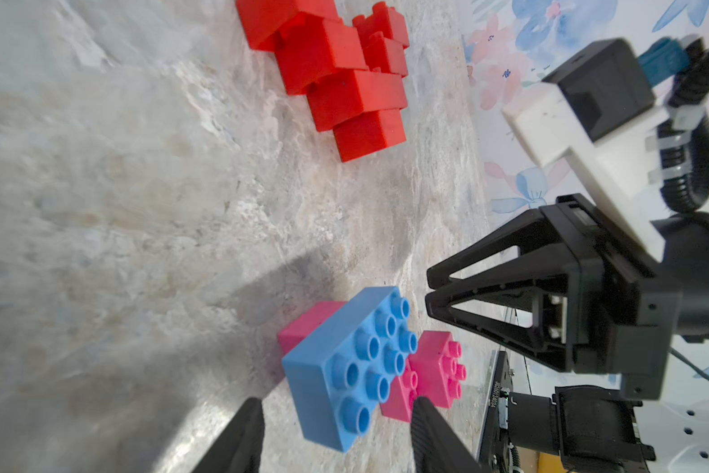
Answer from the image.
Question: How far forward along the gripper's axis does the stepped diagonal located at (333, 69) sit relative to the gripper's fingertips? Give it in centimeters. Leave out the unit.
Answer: 8.9

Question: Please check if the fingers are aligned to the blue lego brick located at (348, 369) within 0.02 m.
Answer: yes

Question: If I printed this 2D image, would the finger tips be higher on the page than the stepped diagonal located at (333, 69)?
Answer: no

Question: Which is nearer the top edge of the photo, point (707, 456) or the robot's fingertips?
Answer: the robot's fingertips

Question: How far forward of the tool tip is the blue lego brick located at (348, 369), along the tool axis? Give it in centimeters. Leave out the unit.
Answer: 0.8

